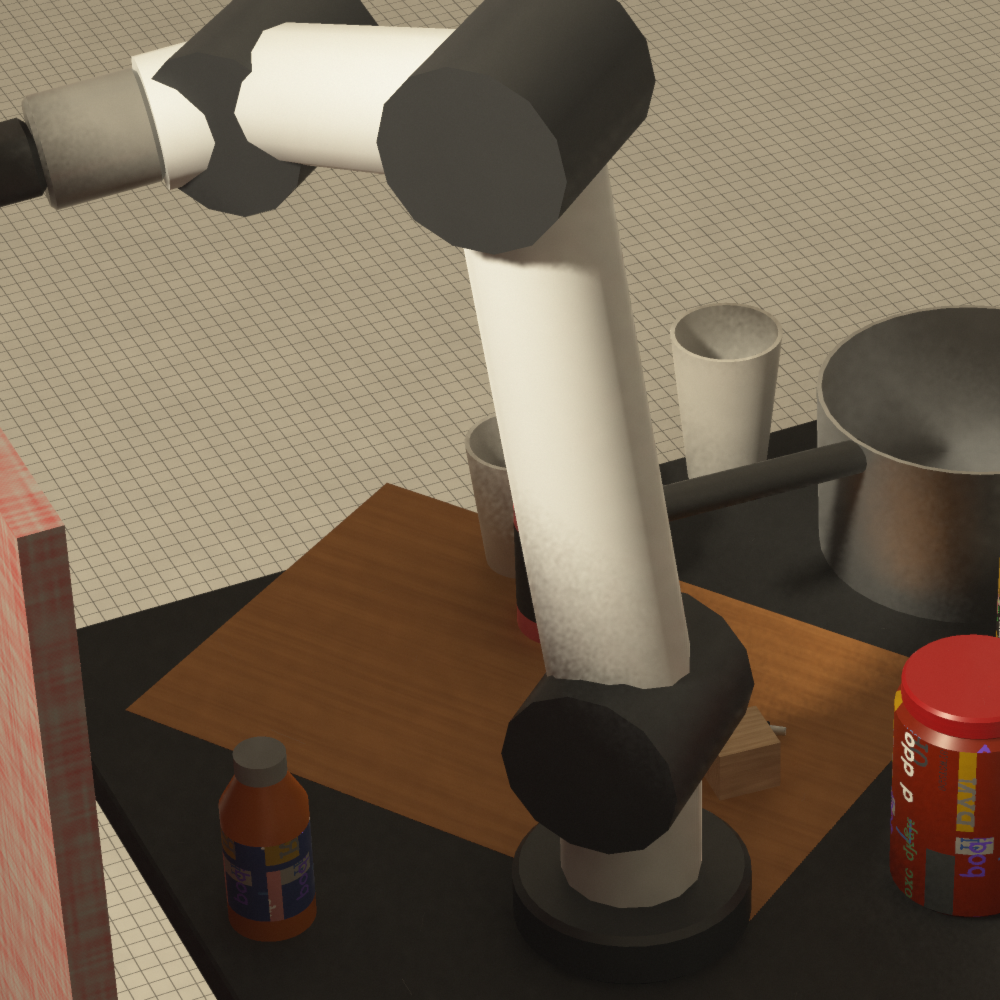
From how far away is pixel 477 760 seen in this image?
241.2cm

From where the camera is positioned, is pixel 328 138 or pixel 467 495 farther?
pixel 467 495

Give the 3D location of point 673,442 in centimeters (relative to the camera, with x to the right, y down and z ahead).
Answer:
(19.2, -6.4, 440.7)

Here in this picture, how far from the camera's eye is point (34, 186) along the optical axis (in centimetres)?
226.2

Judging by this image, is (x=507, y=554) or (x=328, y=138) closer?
(x=328, y=138)

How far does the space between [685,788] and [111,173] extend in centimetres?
48.4

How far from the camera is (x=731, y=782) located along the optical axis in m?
2.368

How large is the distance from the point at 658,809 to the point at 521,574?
359 millimetres

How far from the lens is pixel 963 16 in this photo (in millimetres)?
5226

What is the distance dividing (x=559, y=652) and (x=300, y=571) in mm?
454

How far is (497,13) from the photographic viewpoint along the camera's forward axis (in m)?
2.005

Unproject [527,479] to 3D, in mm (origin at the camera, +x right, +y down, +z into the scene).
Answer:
(15, -11, 2104)

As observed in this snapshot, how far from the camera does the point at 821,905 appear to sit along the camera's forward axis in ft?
7.515

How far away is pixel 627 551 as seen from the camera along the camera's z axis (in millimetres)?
2118

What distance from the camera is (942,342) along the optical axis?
2622mm

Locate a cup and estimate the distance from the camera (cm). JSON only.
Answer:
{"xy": [725, 384], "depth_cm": 258.2}

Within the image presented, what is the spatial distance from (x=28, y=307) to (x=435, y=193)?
8.979 ft

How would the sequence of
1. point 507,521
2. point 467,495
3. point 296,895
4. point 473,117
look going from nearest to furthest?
point 473,117 → point 296,895 → point 507,521 → point 467,495
